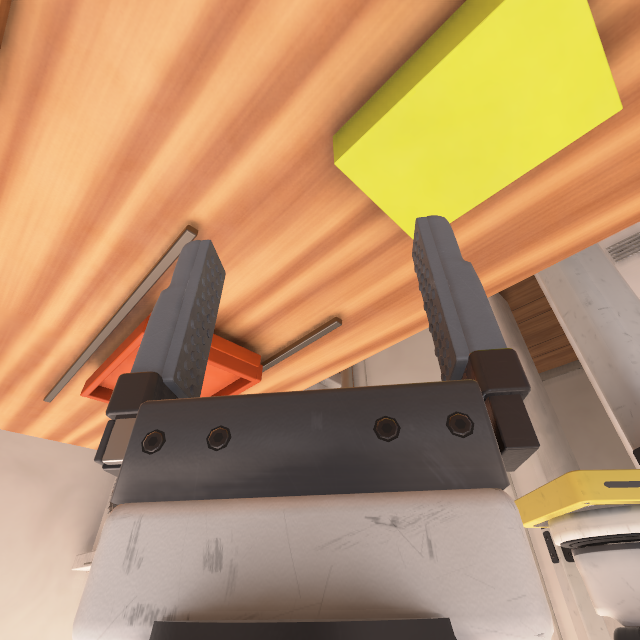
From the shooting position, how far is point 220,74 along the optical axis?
21.0 centimetres

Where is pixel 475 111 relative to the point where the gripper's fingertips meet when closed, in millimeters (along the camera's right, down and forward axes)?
(86, -86, 66)

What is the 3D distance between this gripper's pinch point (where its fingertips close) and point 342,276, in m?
0.215

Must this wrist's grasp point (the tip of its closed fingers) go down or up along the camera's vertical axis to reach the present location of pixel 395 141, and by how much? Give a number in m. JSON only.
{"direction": "up", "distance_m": 0.076}

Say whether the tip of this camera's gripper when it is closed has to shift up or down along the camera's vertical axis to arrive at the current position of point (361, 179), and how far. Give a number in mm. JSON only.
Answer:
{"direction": "up", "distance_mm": 62}

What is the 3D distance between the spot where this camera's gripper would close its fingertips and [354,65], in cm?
14.5

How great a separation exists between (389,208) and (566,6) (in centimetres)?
12.1

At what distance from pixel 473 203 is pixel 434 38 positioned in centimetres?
9.6

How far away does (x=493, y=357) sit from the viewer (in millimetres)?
81

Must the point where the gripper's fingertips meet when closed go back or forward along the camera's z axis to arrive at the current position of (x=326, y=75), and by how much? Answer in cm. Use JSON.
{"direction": "forward", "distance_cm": 8.3}

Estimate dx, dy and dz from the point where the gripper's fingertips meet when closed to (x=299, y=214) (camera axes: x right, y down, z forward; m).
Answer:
(-0.014, -0.058, 0.158)

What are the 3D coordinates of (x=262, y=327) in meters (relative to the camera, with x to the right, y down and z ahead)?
(-0.064, 0.008, 0.403)

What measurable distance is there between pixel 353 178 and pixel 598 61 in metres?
0.131

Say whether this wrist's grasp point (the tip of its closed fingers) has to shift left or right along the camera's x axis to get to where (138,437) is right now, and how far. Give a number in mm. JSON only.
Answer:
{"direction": "left", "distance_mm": 33}

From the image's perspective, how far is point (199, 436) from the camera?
0.069 m

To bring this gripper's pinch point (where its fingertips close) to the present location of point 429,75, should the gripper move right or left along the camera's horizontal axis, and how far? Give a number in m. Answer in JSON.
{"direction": "right", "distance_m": 0.057}

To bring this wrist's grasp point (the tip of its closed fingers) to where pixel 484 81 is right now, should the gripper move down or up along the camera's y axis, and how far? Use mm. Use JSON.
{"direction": "up", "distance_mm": 95}

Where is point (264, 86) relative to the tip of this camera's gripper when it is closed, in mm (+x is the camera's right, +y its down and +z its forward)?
(-31, -113, 87)

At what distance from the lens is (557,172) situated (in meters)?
0.260

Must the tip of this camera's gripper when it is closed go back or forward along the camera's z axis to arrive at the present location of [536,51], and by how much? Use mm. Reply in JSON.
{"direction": "forward", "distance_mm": 45}
